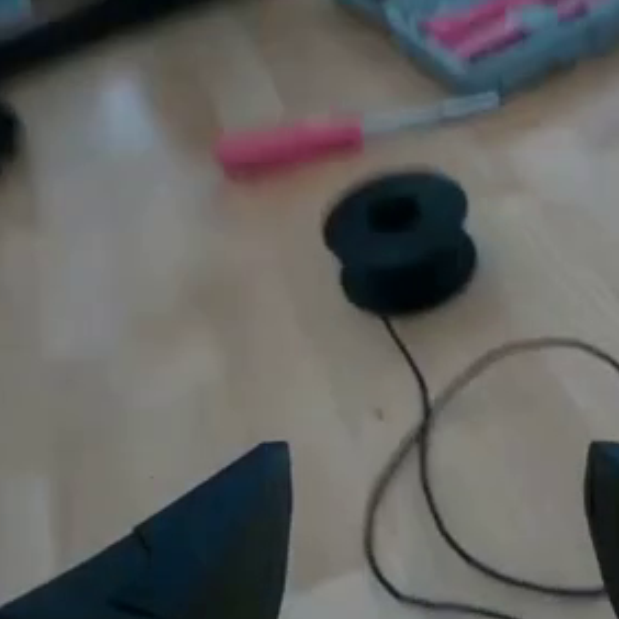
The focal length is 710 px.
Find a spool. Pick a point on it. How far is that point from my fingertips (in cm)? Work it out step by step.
Where the fingertips would meet: pixel (436, 471), depth ≈ 10.9 cm
Spool: pixel (400, 244), depth ≈ 30.5 cm
Ahead = object depth - fingertip depth = 30.5 - 10.9 = 19.6 cm
Right of the fingertips ≈ 0.4 cm
Down from the fingertips ≈ -6.4 cm
Straight-line distance = √(ahead² + right² + down²) = √(19.6² + 0.4² + (-6.4)²) = 20.6 cm
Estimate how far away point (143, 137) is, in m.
0.47
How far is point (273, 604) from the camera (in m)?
0.10
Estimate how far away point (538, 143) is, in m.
0.38
